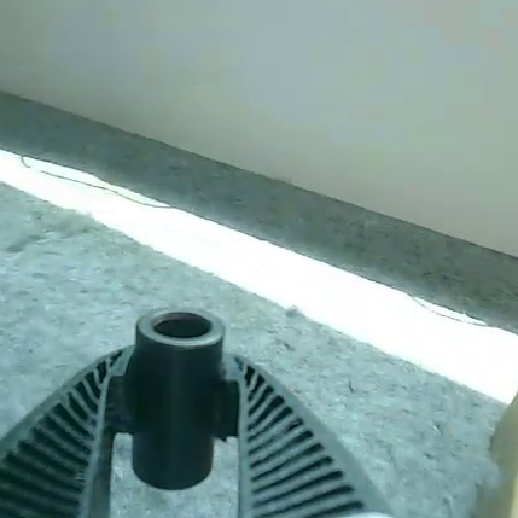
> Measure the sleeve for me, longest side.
0.039 meters.
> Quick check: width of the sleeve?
0.021 meters.
